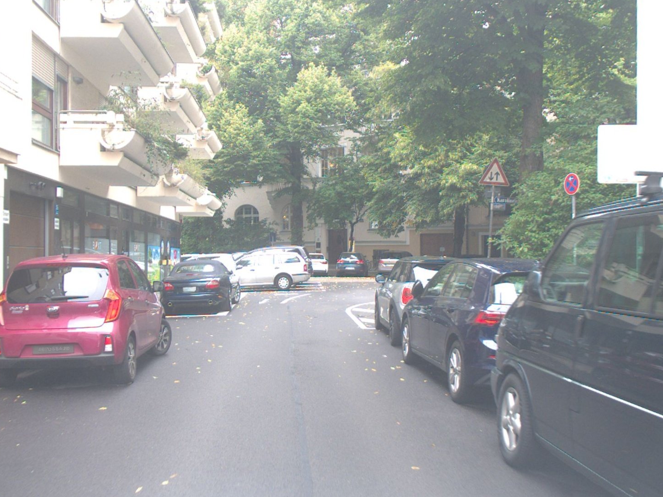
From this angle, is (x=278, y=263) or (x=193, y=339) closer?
(x=193, y=339)

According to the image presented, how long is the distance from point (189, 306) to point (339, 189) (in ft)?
90.8

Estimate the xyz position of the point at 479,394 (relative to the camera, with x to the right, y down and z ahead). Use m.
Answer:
(1.51, 1.42, 7.58)

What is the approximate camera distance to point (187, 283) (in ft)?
58.2

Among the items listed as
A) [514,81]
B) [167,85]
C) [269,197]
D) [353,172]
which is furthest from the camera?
[269,197]

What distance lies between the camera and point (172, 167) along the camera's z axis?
2119 centimetres

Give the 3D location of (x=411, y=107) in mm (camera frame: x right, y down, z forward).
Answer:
(2002, -3395, 18767)

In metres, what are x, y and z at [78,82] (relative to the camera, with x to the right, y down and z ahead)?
(-6.18, -3.87, 17.83)

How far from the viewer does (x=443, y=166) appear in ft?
131

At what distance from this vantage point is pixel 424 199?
135ft

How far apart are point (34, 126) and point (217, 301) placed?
5769 millimetres

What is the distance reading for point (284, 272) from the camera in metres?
28.7

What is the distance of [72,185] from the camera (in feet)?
57.4

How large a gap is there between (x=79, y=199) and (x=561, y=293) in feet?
51.4

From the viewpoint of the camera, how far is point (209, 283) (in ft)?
58.5

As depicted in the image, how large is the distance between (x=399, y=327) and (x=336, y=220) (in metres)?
43.9

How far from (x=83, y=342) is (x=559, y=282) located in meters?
5.29

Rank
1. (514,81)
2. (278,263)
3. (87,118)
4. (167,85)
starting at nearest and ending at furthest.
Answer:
(87,118) → (514,81) → (167,85) → (278,263)

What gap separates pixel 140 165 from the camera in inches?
740

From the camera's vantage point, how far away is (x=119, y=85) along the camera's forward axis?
68.6 feet

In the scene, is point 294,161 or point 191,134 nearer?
point 191,134

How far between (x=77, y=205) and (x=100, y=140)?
3057 millimetres

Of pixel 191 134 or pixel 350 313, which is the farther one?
pixel 191 134
